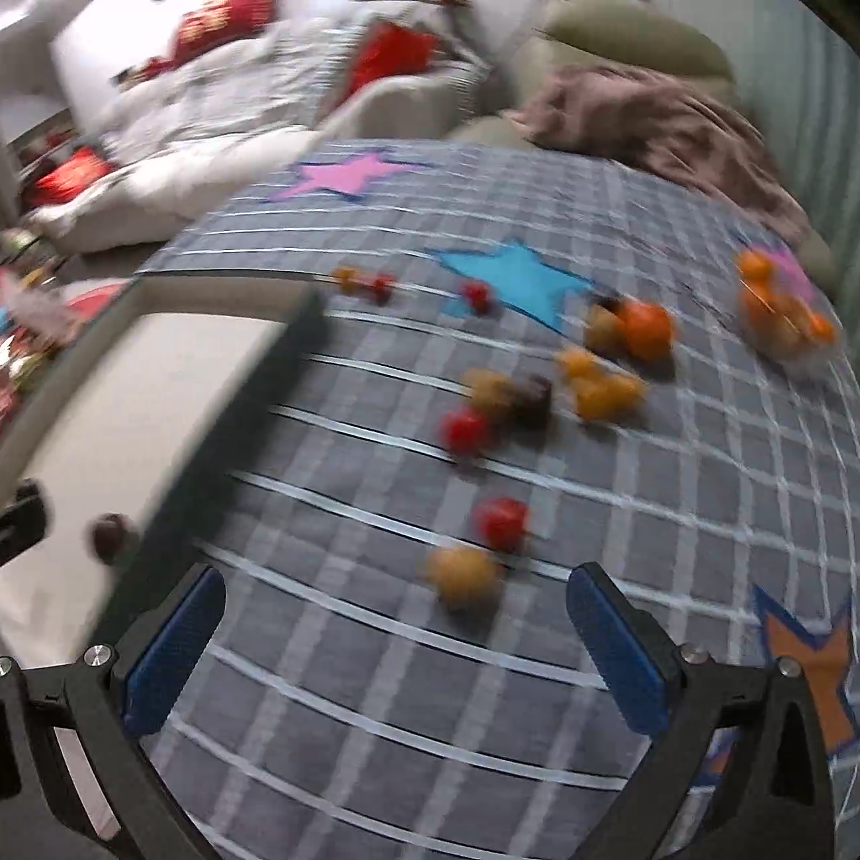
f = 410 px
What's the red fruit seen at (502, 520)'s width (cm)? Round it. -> 2
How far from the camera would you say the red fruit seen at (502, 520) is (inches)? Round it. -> 6
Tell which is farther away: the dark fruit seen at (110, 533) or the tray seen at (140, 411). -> tray
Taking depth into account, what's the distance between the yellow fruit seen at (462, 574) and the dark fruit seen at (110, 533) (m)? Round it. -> 0.17
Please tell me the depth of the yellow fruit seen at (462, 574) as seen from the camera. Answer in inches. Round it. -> 6
